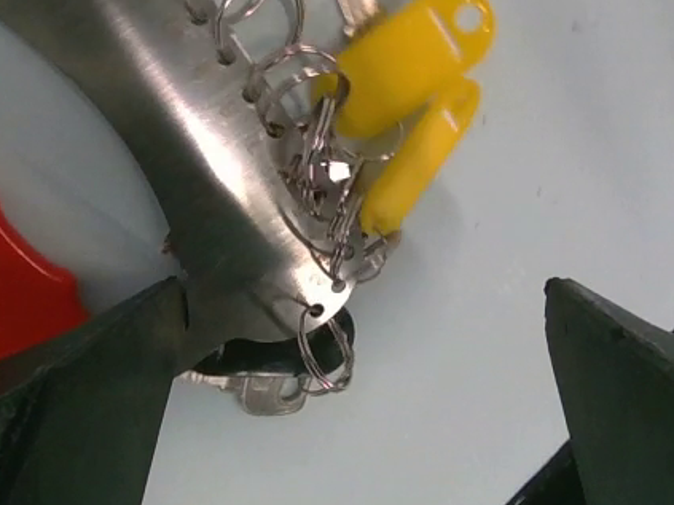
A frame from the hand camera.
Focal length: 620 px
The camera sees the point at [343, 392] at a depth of 19.0cm.
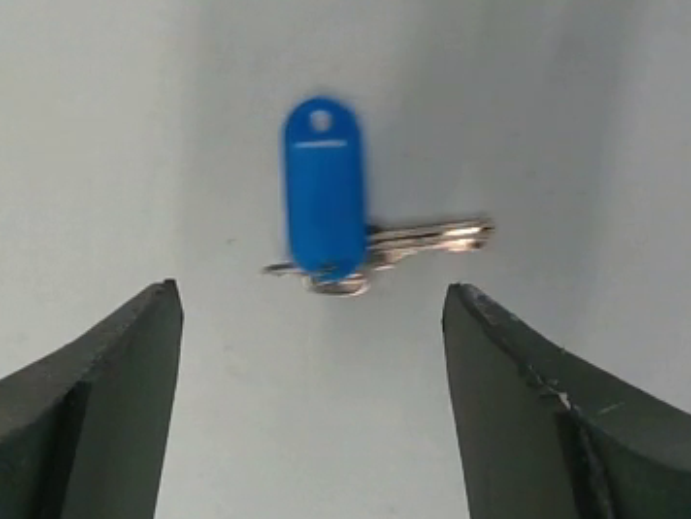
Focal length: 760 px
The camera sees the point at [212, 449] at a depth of 24.5cm.
